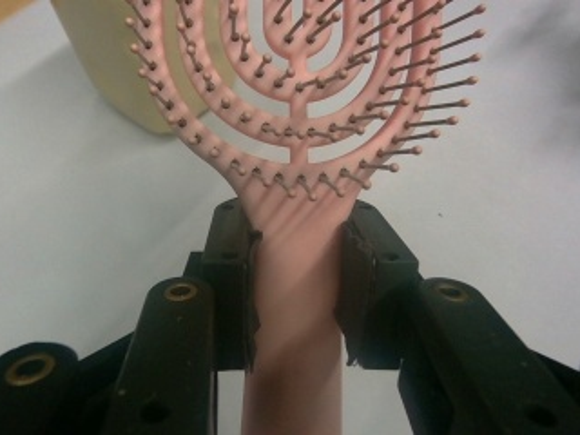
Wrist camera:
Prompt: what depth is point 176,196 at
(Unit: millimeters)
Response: Estimated at 250mm.

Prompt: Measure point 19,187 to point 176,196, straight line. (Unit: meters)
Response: They're about 0.104m apart.

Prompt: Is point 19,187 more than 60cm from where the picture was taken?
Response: no

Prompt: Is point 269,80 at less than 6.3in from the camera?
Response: yes

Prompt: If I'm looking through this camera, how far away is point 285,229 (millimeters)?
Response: Roughly 91mm.

